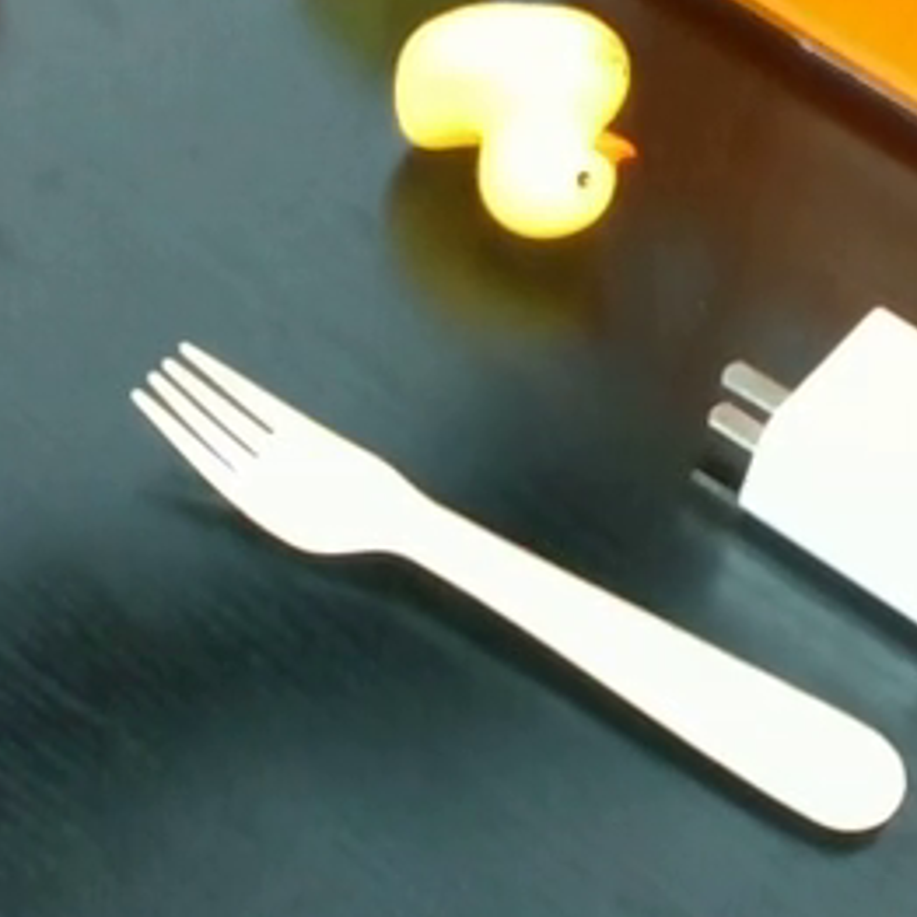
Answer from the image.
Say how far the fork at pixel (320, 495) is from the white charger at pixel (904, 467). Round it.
4 inches.
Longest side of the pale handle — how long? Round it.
4 inches.
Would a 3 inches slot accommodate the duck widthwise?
Yes.
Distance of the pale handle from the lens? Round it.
16 inches.
